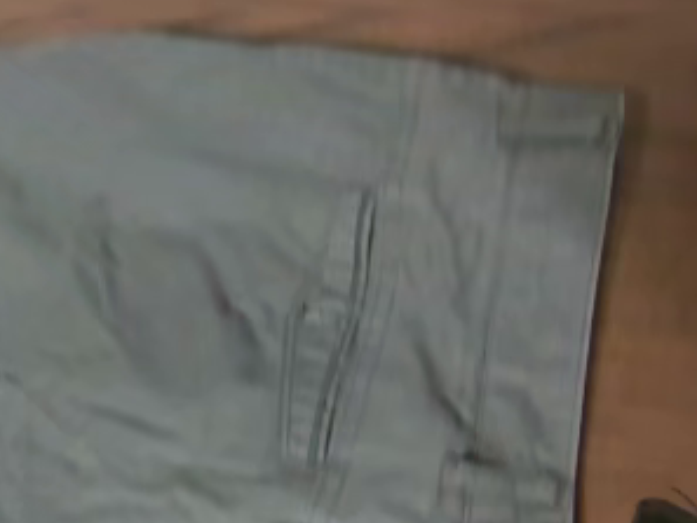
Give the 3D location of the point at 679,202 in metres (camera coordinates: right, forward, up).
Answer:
(0.139, 0.347, 0.025)

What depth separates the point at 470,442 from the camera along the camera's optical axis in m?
0.33

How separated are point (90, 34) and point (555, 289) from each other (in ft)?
1.03

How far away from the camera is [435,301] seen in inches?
14.00

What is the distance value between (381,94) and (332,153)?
1.55 inches

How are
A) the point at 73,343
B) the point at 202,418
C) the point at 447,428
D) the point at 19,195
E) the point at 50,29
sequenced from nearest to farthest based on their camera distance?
the point at 447,428 → the point at 202,418 → the point at 73,343 → the point at 19,195 → the point at 50,29

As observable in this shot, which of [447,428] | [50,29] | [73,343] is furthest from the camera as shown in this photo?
[50,29]

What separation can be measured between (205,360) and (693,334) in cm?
21.4

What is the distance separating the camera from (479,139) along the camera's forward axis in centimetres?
37.7

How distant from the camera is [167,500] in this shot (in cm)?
35.1

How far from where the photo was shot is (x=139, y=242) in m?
0.40

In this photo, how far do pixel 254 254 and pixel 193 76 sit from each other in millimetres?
119

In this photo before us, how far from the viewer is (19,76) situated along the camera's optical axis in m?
0.46

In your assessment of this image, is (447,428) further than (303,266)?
No

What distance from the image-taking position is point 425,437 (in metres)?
0.34

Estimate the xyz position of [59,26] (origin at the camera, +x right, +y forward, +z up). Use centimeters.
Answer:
(-18.3, 46.7, 14.9)

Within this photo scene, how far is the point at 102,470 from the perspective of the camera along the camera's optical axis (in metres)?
0.36

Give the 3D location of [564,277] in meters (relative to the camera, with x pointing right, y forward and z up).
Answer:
(0.092, 0.347, -0.007)

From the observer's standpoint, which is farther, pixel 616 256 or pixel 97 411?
pixel 97 411

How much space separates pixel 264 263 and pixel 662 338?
18.0cm

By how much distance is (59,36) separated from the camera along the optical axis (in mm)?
465

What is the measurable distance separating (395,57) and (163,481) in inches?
9.60

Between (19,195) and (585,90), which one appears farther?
(19,195)
